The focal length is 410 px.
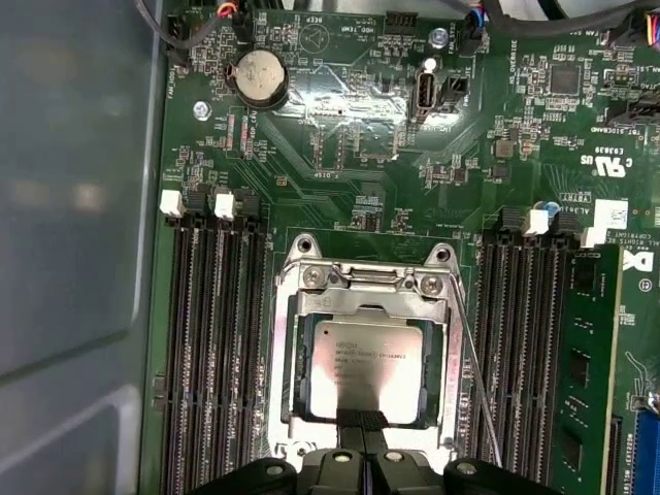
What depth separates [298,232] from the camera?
16.7 cm

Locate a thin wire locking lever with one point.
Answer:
(476, 372)

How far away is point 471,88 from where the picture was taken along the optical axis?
165mm

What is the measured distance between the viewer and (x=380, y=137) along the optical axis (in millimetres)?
166

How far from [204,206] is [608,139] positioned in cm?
16.2

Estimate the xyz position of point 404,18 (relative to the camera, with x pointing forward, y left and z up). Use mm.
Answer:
(161, -30, 94)

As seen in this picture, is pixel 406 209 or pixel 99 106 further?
pixel 406 209

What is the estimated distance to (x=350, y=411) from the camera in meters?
0.152

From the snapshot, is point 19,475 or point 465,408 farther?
point 465,408

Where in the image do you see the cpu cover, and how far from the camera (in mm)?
(284,352), 165 mm

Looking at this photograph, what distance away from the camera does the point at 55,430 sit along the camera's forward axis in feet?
0.398

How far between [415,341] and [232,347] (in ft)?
0.240

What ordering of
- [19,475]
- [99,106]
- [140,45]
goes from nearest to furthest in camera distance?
1. [19,475]
2. [99,106]
3. [140,45]

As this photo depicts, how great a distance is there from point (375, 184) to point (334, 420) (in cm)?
9.5

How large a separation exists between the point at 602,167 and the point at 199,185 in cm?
16.4

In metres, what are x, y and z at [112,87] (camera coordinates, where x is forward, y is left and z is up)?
(0.137, 0.074, 0.057)

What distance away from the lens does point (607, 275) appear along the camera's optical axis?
0.444 ft

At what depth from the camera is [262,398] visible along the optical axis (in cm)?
16.6

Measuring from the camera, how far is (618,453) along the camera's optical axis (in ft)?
0.514
